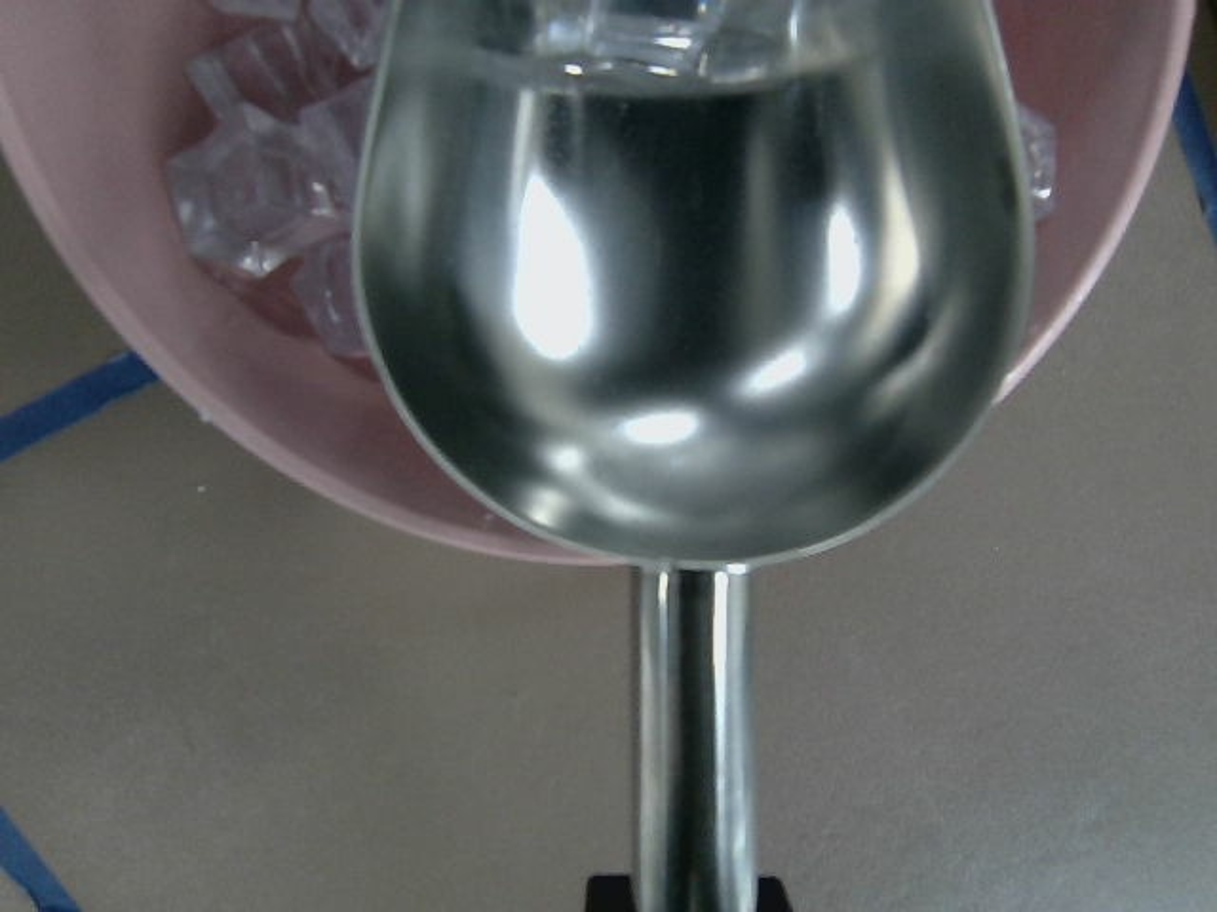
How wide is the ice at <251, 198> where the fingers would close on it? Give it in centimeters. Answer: about 3.0 cm
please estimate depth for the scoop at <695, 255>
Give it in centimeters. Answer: about 12.9 cm
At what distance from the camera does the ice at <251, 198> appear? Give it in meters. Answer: about 0.171 m
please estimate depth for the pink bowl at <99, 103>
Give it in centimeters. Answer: about 15.3 cm
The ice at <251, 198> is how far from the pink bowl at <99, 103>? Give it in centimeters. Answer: about 2.9 cm
